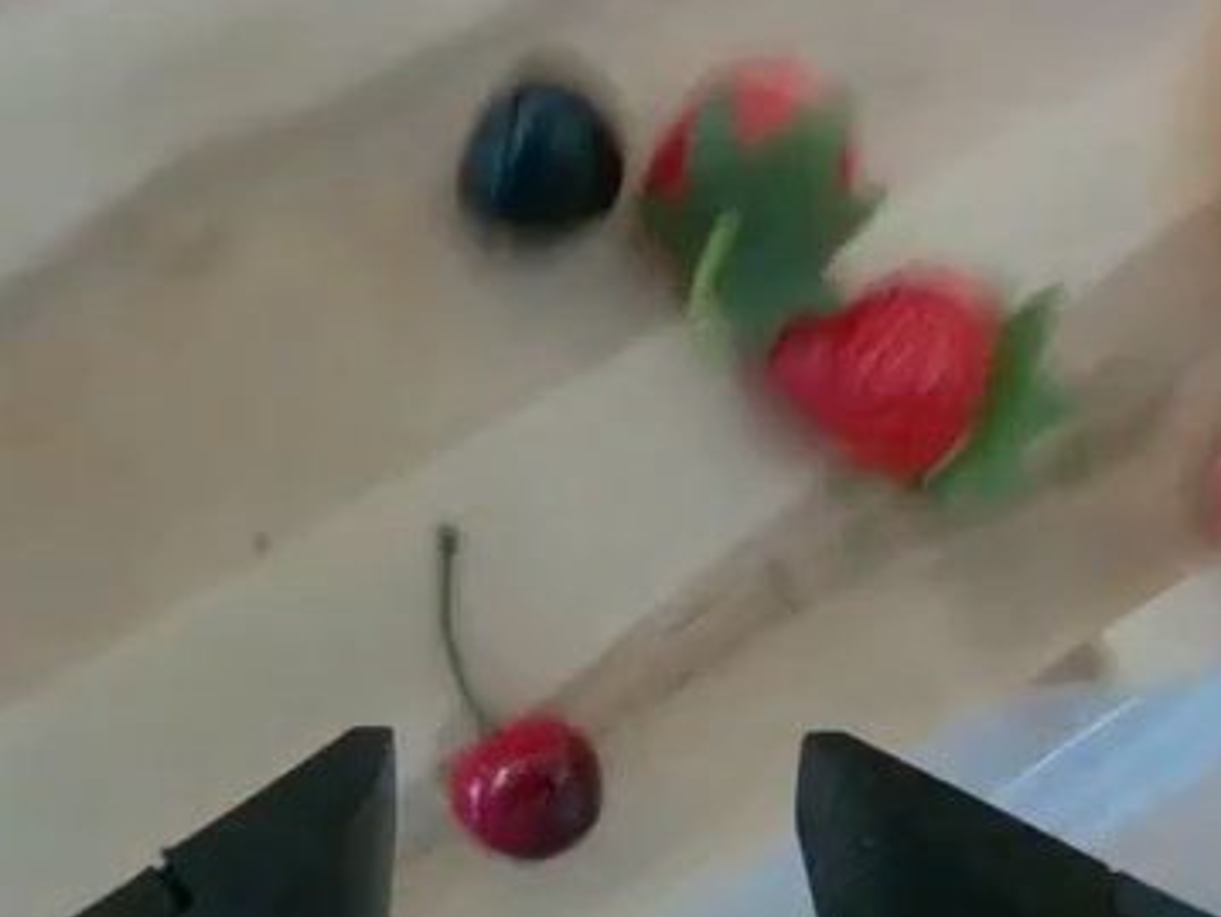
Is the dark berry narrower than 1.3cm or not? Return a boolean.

false

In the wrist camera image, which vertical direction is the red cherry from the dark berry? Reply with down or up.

down

